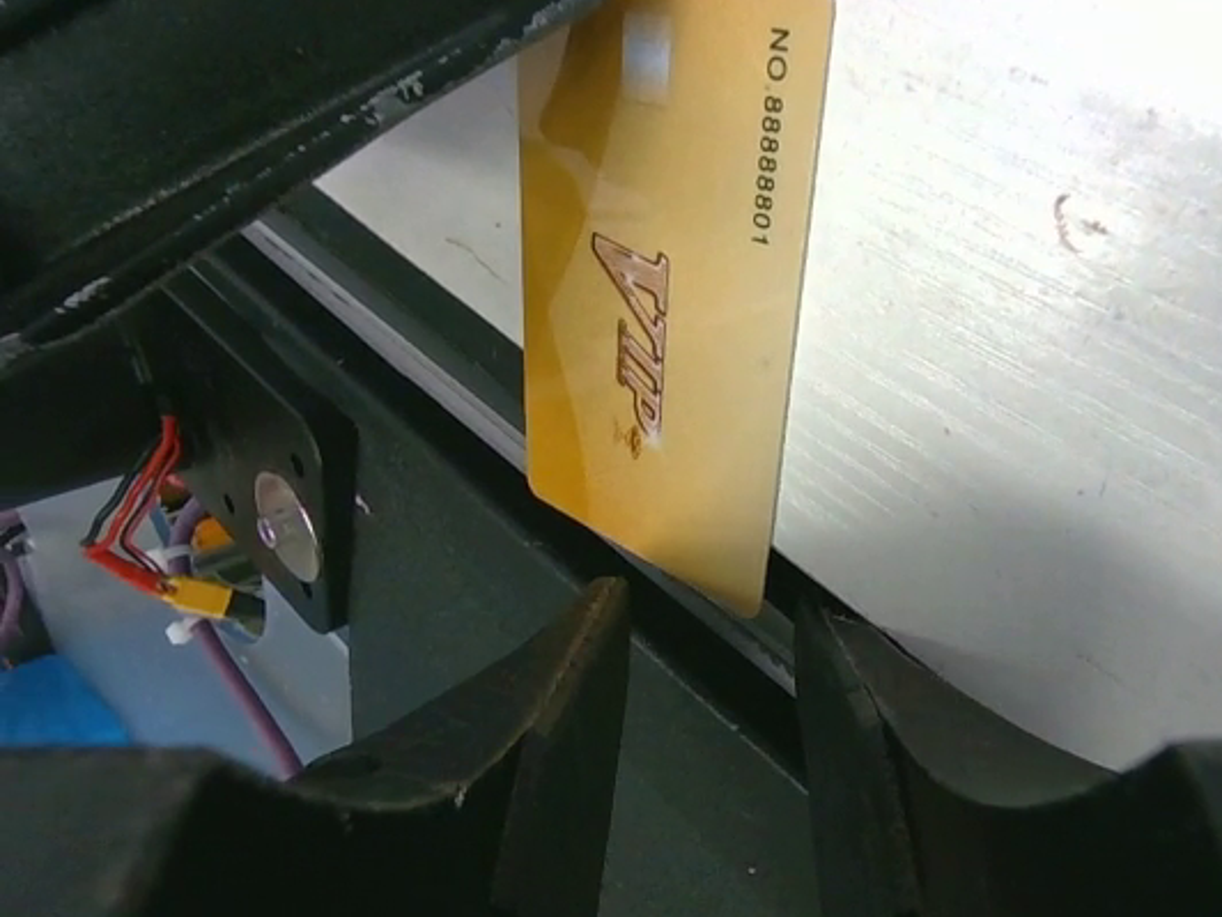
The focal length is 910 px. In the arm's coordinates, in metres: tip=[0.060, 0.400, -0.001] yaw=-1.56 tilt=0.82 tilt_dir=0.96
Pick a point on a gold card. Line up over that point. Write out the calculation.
Gold card: pixel (671, 111)
Where the gripper would land: (712, 600)
Error right in the image ≈ -0.004 m
Error up in the image ≈ 0.074 m
Image right, in the arm's axes = (cos(yaw), sin(yaw)) = (cos(-1.56), sin(-1.56)) = (0.011, -1.000)
Image up, in the arm's axes = (-sin(yaw), cos(yaw)) = (1.000, 0.011)
Move = error right · image right + error up · image up = -0.004 · (0.011, -1.000) + 0.074 · (1.000, 0.011) = (0.074, 0.005) m
New position = tip + move = (0.060, 0.400) + (0.074, 0.005) = (0.134, 0.405) m
Length of the move = √(0.074² + 0.005²) = 0.074 m
Lined up already (within 0.02 m)? 0.074 ≥ 0.02, so no
